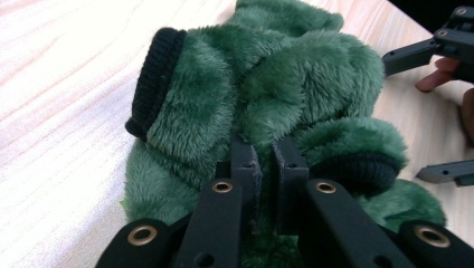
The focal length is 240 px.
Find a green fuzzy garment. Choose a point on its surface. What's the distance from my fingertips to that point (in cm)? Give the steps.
Where the fingertips would meet: at (257, 150), depth: about 11.4 cm
Green fuzzy garment: at (275, 78), depth: about 9.2 cm
Ahead = object depth - fingertip depth = 9.2 - 11.4 = -2.2 cm
Right of the fingertips: about 0.5 cm
Down from the fingertips: about -2.9 cm
Straight-line distance = sqrt(ahead^2 + right^2 + down^2) = sqrt((-2.2)^2 + 0.5^2 + (-2.9)^2) = 3.7 cm
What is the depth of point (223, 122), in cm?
9.6
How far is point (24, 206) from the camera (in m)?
0.10
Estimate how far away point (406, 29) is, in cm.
27.0
